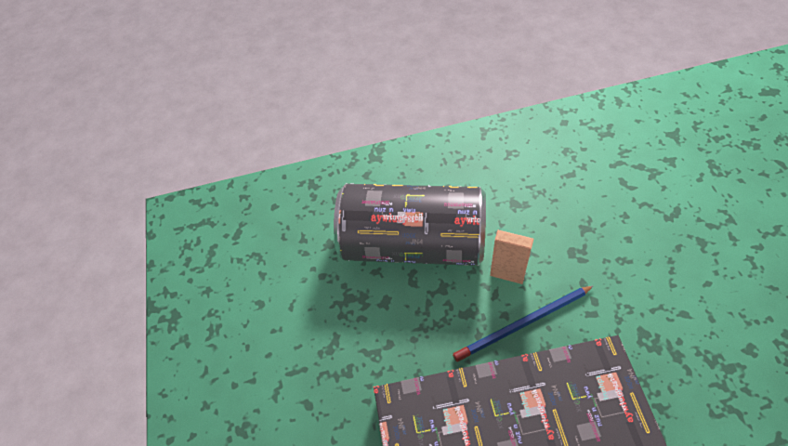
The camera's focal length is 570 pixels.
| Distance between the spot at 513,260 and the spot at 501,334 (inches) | 2 |
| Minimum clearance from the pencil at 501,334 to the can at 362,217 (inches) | 2 |
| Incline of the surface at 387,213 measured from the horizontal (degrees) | 18 |
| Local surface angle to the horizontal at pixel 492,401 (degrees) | 0 |
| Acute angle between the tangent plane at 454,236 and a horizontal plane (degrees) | 48 |
